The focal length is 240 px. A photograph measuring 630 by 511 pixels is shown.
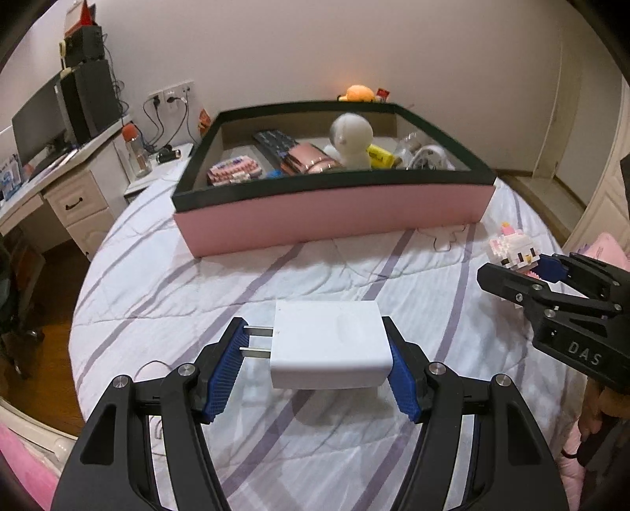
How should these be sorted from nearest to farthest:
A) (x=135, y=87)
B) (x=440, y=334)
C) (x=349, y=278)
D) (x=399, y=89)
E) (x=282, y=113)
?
(x=440, y=334) < (x=349, y=278) < (x=282, y=113) < (x=135, y=87) < (x=399, y=89)

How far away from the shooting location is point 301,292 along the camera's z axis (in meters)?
0.155

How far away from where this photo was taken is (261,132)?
0.303 metres

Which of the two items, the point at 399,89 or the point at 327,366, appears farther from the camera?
the point at 399,89

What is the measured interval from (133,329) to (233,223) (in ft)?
0.347

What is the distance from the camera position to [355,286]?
158mm

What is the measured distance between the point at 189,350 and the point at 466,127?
2051 millimetres

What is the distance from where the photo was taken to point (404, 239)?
7.34 inches

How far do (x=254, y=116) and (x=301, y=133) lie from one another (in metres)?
0.074

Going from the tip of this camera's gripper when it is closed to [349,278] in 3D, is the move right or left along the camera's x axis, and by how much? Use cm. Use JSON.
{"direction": "right", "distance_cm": 2.7}

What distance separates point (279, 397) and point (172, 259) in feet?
0.443

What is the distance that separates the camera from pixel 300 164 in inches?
7.52

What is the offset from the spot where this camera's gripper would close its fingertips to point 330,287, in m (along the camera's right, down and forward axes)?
(0.014, -0.016, 0.027)

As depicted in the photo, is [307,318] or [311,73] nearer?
[307,318]

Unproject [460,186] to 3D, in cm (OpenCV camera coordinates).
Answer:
(12.3, -5.9, 16.5)

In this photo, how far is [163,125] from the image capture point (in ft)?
3.091

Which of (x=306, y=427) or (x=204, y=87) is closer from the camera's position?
(x=306, y=427)

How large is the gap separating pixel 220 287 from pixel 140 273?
7.8 centimetres

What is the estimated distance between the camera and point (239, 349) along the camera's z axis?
0.098 meters

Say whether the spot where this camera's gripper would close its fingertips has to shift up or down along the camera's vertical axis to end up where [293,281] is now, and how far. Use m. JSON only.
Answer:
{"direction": "up", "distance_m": 0.019}

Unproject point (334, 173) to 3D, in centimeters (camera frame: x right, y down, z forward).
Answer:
(1.6, -5.4, 14.8)

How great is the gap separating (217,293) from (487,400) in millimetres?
159

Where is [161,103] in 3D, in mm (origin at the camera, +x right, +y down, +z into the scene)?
(-733, -771, 851)

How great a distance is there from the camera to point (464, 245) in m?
0.180

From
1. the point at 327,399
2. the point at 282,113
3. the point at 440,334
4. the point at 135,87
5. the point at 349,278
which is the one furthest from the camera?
the point at 135,87

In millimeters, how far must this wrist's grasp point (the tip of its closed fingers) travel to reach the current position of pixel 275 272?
49

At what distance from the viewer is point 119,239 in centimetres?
19.4
